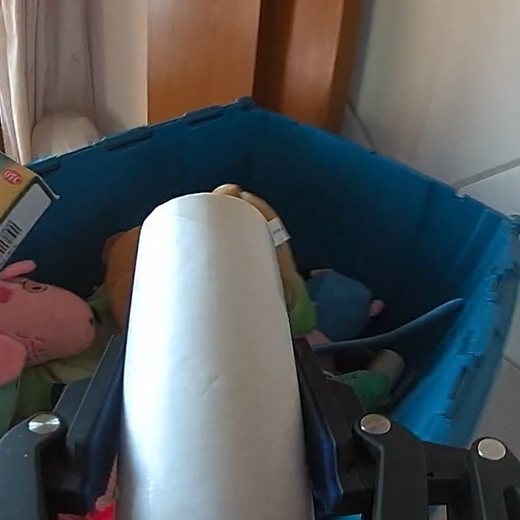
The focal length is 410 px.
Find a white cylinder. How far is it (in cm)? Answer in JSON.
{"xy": [214, 378], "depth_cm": 8.6}
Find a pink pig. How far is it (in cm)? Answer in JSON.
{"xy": [35, 318], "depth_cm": 30.5}
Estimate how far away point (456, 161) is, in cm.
54.8
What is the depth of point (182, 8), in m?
0.662
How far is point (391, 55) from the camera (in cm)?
56.1
